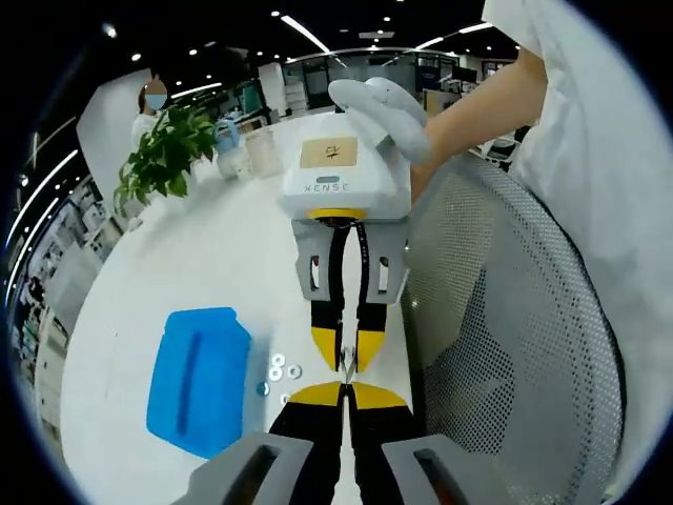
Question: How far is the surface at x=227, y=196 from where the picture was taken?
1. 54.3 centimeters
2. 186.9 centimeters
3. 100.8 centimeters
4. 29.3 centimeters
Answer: 1.

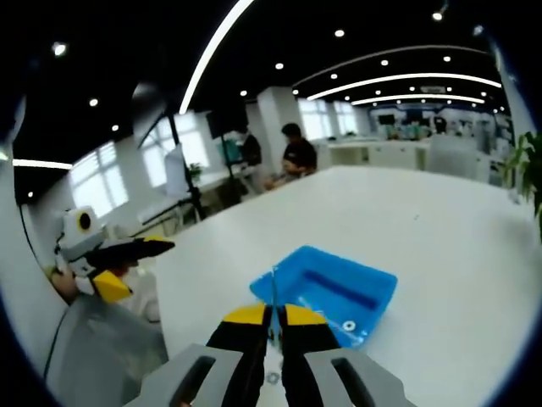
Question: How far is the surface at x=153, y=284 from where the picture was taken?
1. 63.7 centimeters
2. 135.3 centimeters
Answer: 1.

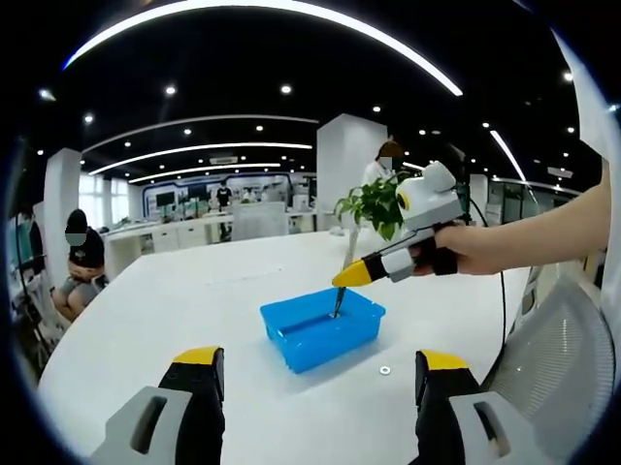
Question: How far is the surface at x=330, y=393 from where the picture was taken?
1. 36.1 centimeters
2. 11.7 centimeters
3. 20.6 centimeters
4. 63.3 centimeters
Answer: 3.

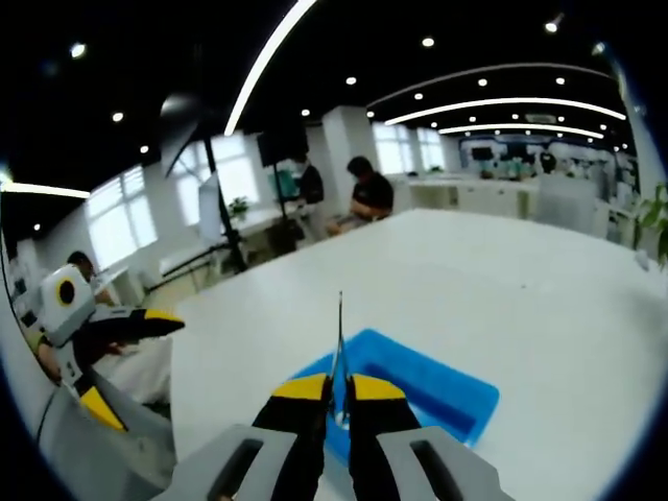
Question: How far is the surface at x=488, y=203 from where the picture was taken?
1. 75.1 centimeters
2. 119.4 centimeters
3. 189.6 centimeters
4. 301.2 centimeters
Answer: 3.

